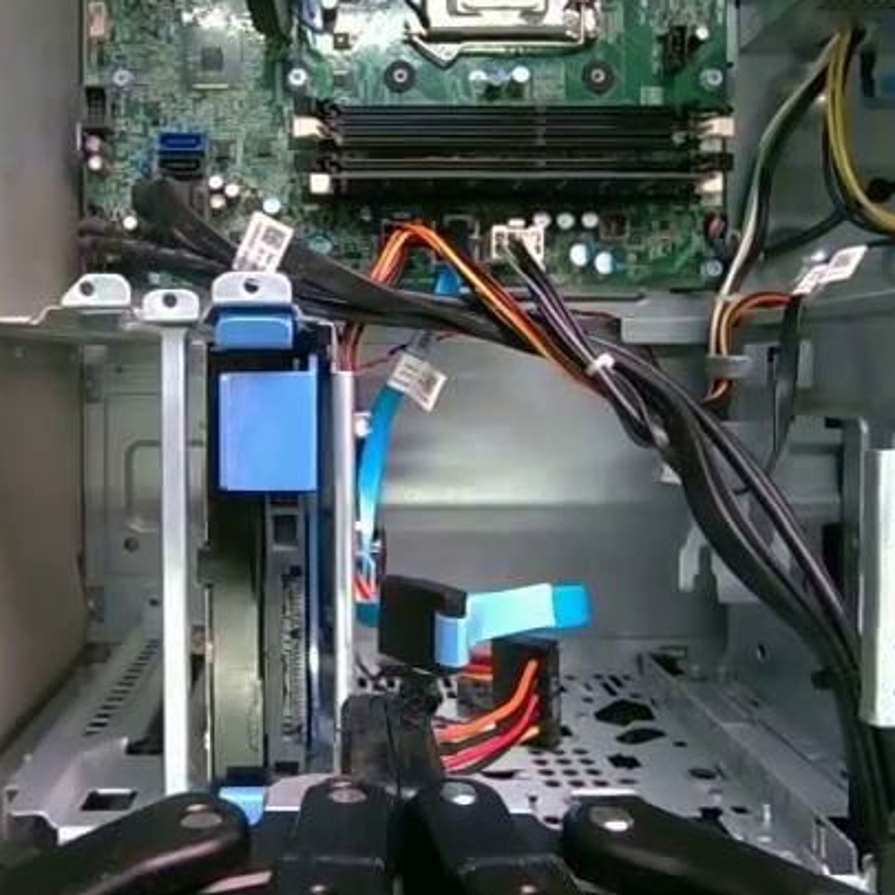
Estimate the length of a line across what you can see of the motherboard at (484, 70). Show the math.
Real size ≈ 24.3 cm
Opposite edges: (87, 70), (728, 70)
Size in the image = 728 − 87 = 641 px
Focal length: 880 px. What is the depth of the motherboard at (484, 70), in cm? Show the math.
Distance from the camera = focal length × real size / size in the image = 880 × 24.3 / 641 = 33.4 cm
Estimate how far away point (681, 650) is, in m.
0.351
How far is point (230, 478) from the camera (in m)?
0.193
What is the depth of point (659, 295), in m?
0.341
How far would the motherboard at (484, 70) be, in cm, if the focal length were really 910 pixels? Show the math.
Distance from the camera = focal length × real size / size in the image = 910 × 24.3 / 641 = 34.5 cm
